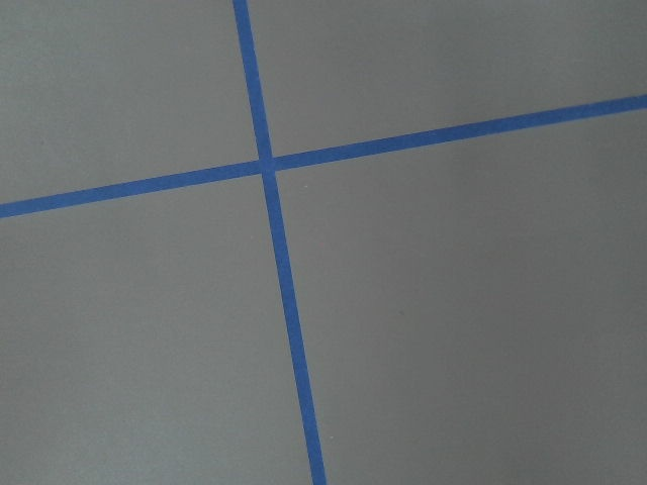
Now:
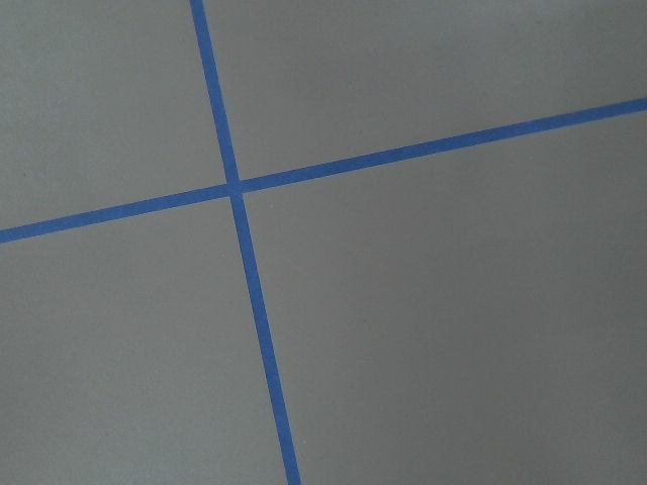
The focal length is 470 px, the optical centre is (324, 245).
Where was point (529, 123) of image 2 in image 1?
[589, 107]
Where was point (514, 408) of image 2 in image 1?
[555, 412]
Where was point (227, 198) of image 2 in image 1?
[259, 176]
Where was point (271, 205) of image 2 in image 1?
[306, 185]
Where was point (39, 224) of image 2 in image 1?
[57, 196]
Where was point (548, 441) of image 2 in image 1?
[589, 447]
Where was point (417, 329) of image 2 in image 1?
[456, 325]
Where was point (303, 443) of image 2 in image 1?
[330, 438]
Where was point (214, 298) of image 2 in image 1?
[242, 282]
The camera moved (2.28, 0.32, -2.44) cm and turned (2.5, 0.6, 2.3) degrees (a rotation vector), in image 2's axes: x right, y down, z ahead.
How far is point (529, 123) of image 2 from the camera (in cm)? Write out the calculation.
Match in image 1: (589, 107)
Lens distortion: small
Corrected for the turn = (589, 107) rotated by (-2.5, -0.6, -2.3) degrees = (574, 120)
Shift in x = 574 - 529 = 45 px
Pixels from centre = 574 - 324 = 250 px
Depth = (focal length * move right - pixels from centre * move ahead) / shift = (470 * 2.28 - 250 * (-2.44)) / 45 = (1071.6 - (-610)) / 45 = 1681.6 / 45 = 37.4 cm
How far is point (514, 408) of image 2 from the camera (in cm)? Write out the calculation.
Match in image 1: (555, 412)
Lens distortion: small
Corrected for the turn = (555, 412) rotated by (-2.5, -0.6, -2.3) degrees = (560, 425)
Shift in x = 560 - 514 = 46 px
Pixels from centre = 560 - 324 = 236 px
Depth = (focal length * move right - pixels from centre * move ahead) / shift = (470 * 2.28 - 236 * (-2.44)) / 46 = (1071.6 - (-575.84)) / 46 = 1647.44 / 46 = 35.8 cm
